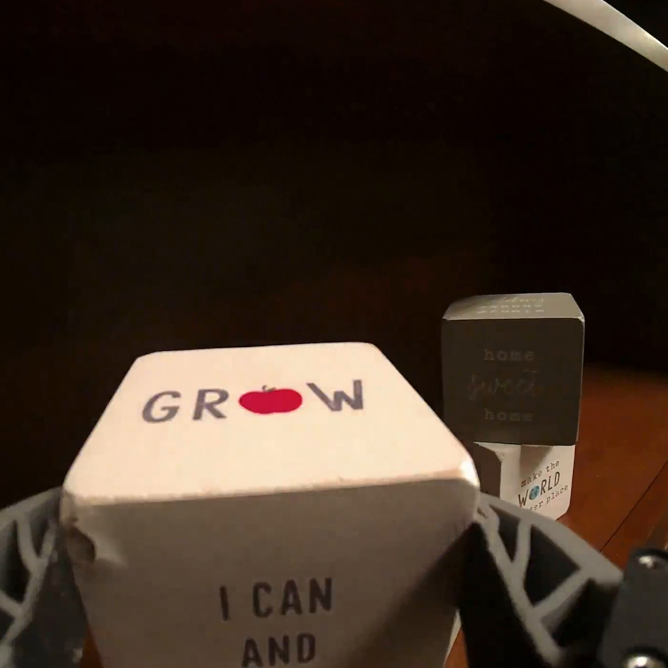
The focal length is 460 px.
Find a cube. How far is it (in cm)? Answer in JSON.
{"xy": [267, 506], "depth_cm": 8.4}
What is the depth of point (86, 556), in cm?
8.3
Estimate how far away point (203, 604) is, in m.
0.089
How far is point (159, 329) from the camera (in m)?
0.370
